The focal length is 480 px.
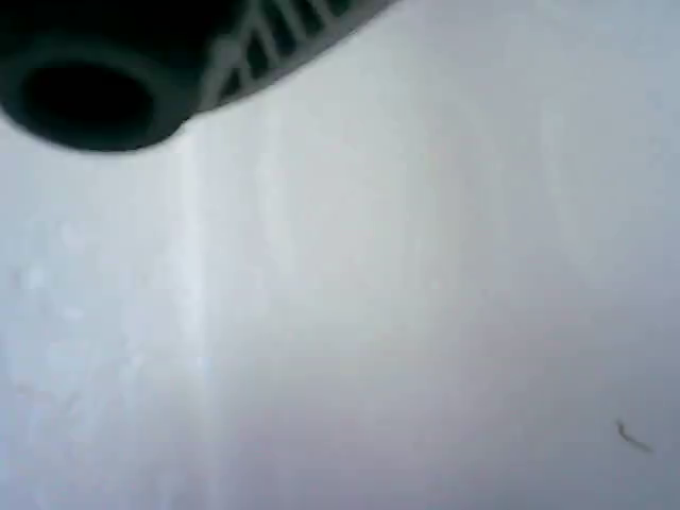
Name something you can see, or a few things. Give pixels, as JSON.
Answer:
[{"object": "black sleeve", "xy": [90, 96]}]

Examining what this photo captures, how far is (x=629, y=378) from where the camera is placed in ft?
0.733

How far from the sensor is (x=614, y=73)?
19.0 cm

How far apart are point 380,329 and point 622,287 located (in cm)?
10.8

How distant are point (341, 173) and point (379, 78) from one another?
0.139 ft

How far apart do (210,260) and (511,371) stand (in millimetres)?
151

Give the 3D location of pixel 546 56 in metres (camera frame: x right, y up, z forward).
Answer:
(0.084, 0.075, 0.191)

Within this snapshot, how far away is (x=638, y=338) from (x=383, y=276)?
0.385ft

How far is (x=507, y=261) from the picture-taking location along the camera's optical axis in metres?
0.214

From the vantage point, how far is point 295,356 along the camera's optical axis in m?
0.237

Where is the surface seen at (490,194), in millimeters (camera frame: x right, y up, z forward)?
(67, 23, 207)

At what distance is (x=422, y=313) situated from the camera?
0.225 meters

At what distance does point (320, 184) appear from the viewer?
0.213 m

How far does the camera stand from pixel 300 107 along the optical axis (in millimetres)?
205

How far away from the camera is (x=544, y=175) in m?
0.203
